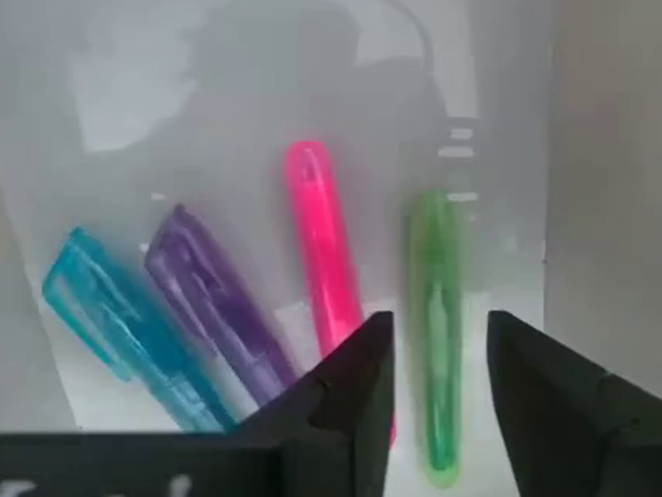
How much should the claw move across and up or down to aim at the green marker near (434, 223)? (in mm) Reply in plain English. -> Pointing the fingers straight at the green marker near (434, 223) calls for a shift of 2 millimetres left and 20 millimetres up.
Side offset from my fingertips to the pink marker near (336, 302)? (in mm) Reply in plain English. -> The TCP must translate sideways to align with the pink marker near (336, 302), by 26 millimetres left.
Does the blue marker near (96, 297) lie left or right of the jaws? Reply in plain English. -> To center on the blue marker near (96, 297), the arm must translate left.
Quick sanity check: is the purple marker near (196, 277) closer than 100 millimetres to the end effector tips? (yes/no) -> Yes.
In gripper-forward terms, how far away is the green marker near (434, 223) from the tips? (in mm) Reply in plain English. -> The green marker near (434, 223) lies ahead of the gripper tips, along the gripper axis, by 21 millimetres.
by how far is the pink marker near (336, 302) above or below the gripper axis in the wrist cam image
(in mm) Reply in plain English. -> In tool coordinates, the vertical delta from the gripper's pointing axis to the pink marker near (336, 302) is 2 millimetres up.
